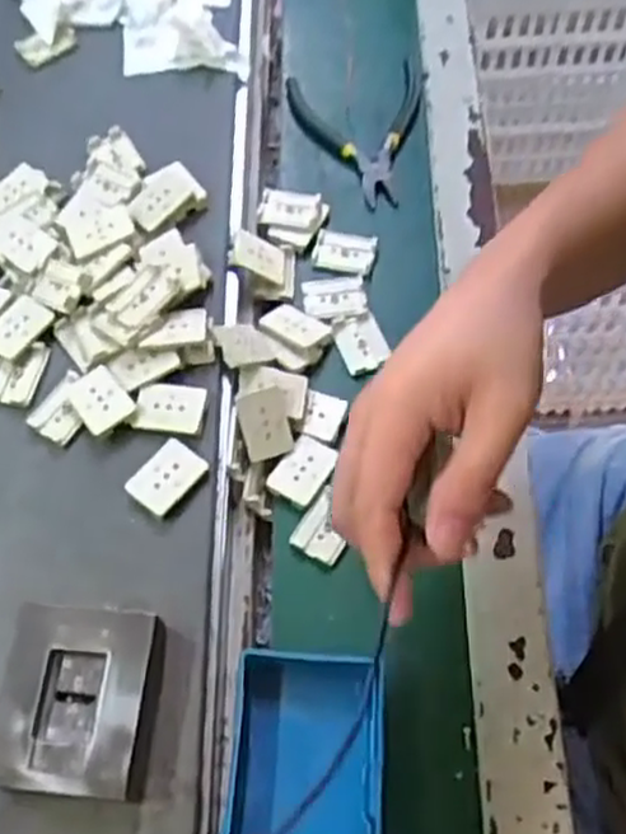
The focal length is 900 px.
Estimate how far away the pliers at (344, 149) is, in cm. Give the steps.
Opposite edges: (288, 76), (398, 206)
True size across the view: about 11.7 cm
Size in pixels = sqrt((398 - 288)^2 + (206 - 76)^2) = 170 px
Distance from the camera = focal length * true size / size in pixels = 900 * 11.7 / 170 = 61.9 cm
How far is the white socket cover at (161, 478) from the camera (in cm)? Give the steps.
Opposite edges: (192, 450), (140, 504)
True size across the view: about 3.9 cm
Size in pixels = sqrt((192 - 140)^2 + (504 - 450)^2) = 75 px
Distance from the camera = focal length * true size / size in pixels = 900 * 3.9 / 75 = 46.8 cm
